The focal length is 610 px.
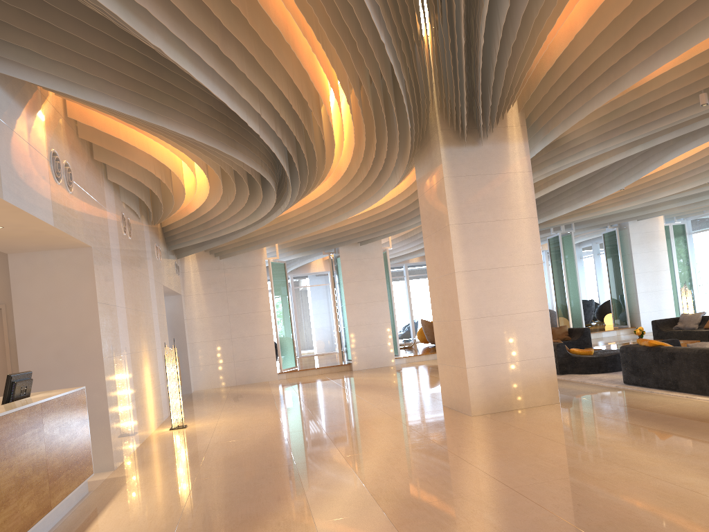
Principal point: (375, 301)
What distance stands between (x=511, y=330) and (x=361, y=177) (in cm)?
396

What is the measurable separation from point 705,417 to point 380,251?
12.1 metres

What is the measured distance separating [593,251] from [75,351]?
894 inches

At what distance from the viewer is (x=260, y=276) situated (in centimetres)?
1722

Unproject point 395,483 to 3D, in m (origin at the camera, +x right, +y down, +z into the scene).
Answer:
(0.16, 1.53, 5.16)

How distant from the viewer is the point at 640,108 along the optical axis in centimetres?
817

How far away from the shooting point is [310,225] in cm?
1372

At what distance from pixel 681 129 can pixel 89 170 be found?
26.2ft

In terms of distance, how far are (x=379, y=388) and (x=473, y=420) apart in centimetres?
469

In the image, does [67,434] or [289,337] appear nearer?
[67,434]

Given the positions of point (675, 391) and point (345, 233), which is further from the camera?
point (345, 233)

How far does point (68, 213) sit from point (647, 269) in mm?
17492

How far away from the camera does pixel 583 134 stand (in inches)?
362

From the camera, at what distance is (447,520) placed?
4.11 metres

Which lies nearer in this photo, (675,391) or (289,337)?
(675,391)

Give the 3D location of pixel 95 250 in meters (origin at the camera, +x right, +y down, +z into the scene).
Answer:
(-3.33, -0.61, 7.28)

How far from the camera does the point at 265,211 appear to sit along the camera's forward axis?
1117cm

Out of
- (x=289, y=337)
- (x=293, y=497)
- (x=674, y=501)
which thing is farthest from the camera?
(x=289, y=337)

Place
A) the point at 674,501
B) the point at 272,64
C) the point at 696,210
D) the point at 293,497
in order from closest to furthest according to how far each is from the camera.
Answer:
the point at 674,501, the point at 293,497, the point at 272,64, the point at 696,210

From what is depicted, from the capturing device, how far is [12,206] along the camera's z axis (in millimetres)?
4829

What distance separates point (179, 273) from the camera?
16269mm

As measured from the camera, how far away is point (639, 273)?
19.3 meters

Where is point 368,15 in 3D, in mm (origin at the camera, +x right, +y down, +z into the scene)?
(-58, -2337, 5022)
